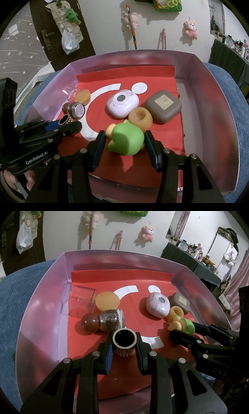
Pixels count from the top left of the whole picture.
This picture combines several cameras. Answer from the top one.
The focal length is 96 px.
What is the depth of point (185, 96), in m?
0.155
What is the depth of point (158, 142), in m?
0.091
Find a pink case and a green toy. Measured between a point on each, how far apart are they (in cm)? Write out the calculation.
Pink case: pixel (123, 105), depth ≈ 14.1 cm
Green toy: pixel (125, 140), depth ≈ 9.5 cm
Difference across the image ≈ 3.8 cm
Depth difference = 14.1 - 9.5 = 4.6 cm
Total distance = sqrt(difference across the image^2 + depth difference^2) = sqrt(3.8^2 + 4.6^2) = 6.0 cm
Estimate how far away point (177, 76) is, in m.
0.181
